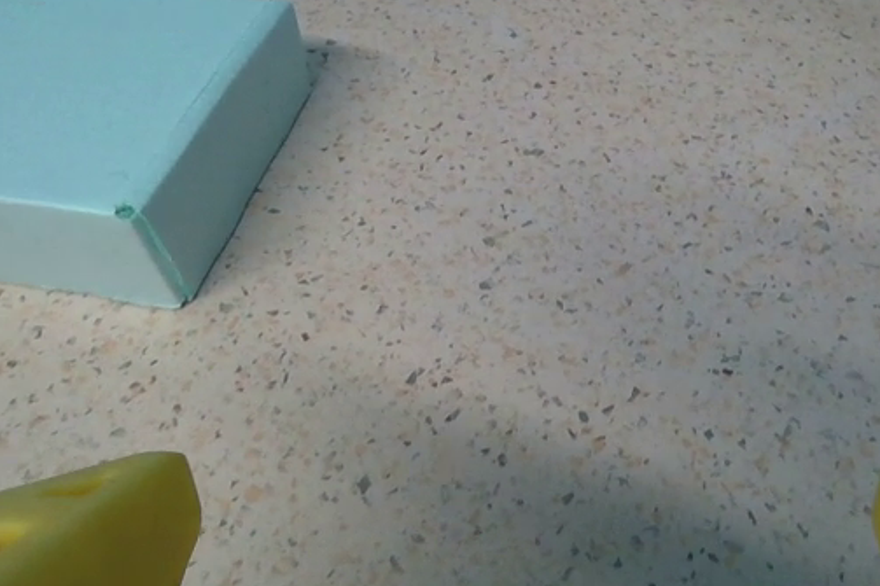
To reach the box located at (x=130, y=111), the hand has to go left.
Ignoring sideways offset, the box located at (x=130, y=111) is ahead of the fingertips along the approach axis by 12.4 centimeters.
